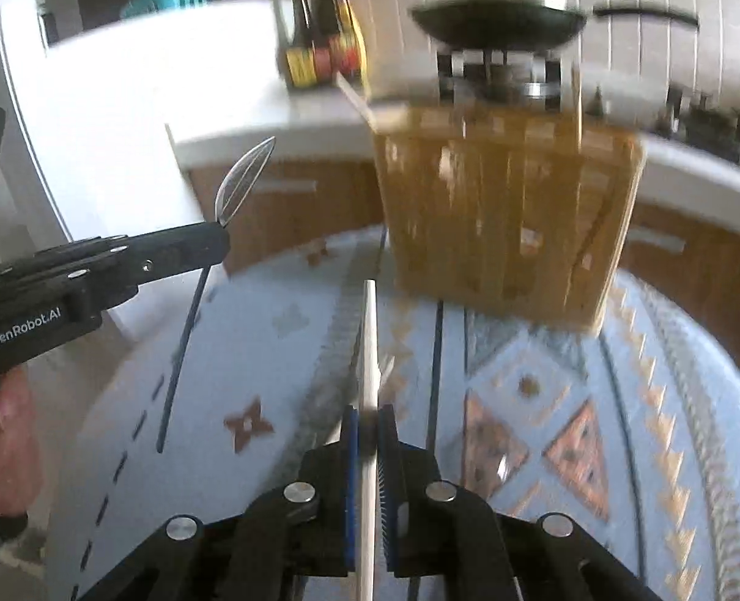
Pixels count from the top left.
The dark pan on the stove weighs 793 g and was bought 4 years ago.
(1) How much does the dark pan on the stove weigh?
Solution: 793 g
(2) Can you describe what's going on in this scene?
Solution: A black gripper holds a pale stick upright over a table covered with a blue patterned cloth, where a tan container stands. To the left, another black gripper holds a thin utensil with a looped end. Behind them is a kitchen counter with a pan on a stove and some bottles.
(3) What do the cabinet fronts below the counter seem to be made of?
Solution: They look like they are made of brown wood or a wood-look material.
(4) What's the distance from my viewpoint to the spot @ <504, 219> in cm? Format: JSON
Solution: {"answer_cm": 23.6}
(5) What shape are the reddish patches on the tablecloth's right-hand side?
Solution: Triangles
